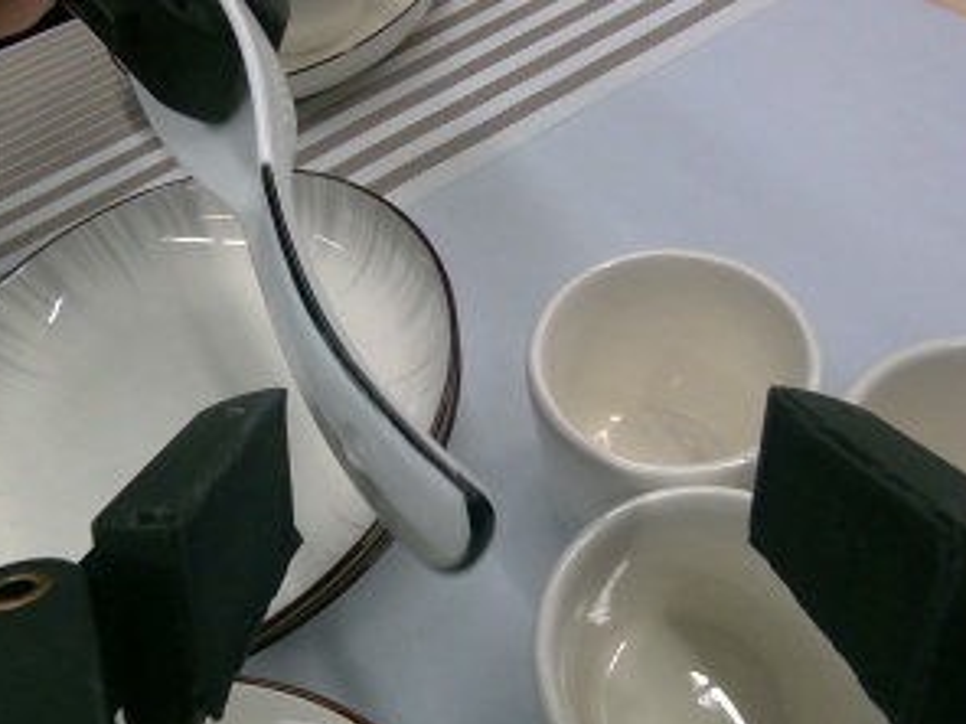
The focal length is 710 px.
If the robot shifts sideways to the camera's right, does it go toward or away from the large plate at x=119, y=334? away from
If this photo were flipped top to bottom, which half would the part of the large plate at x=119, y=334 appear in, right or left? left
